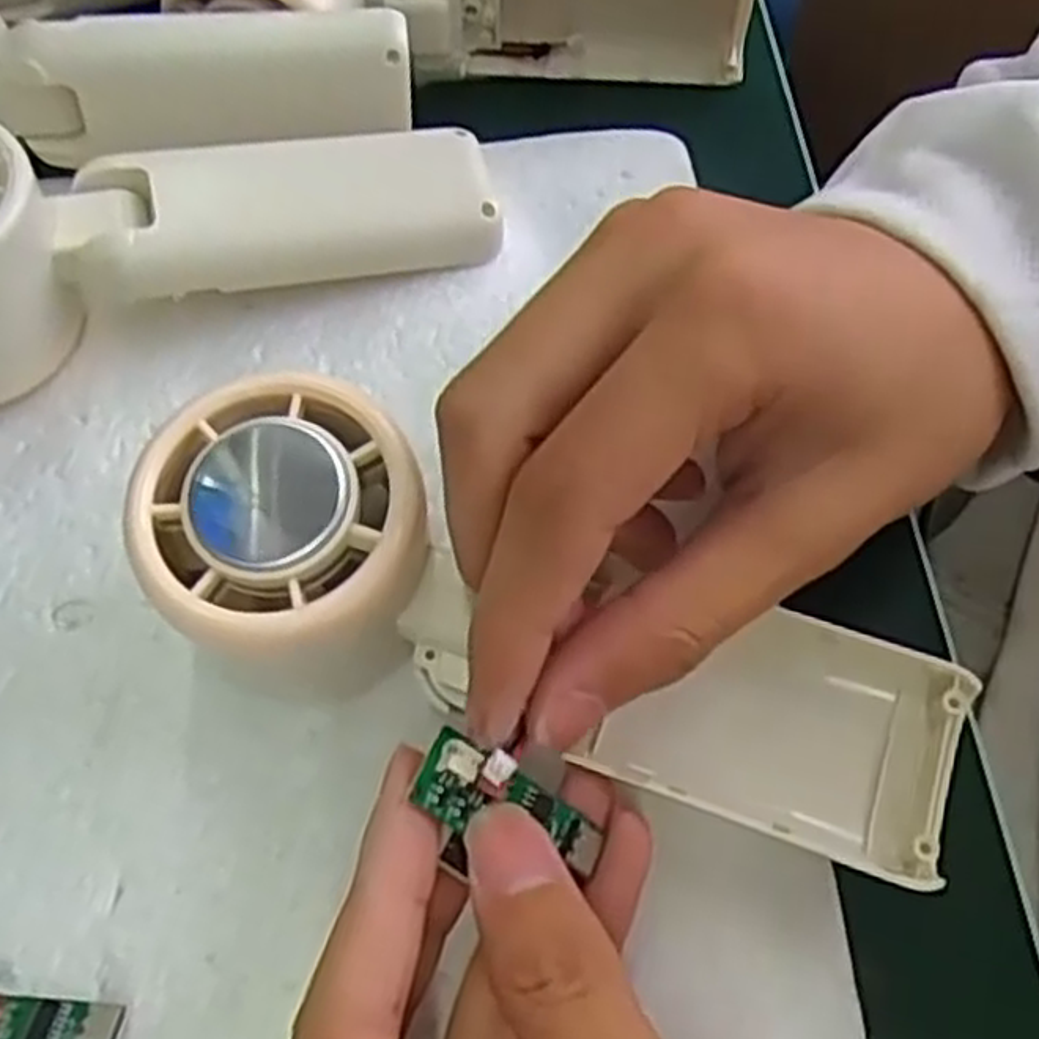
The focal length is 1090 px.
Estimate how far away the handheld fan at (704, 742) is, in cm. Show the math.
Edges: (139, 457), (942, 829)
Actual span ≈ 17.2 cm
Apparent span = sqrt((942 - 139)^2 + (829 - 457)^2) = 885 px
Depth = focal length * actual span / apparent span = 1090 * 17.2 / 885 = 21.2 cm
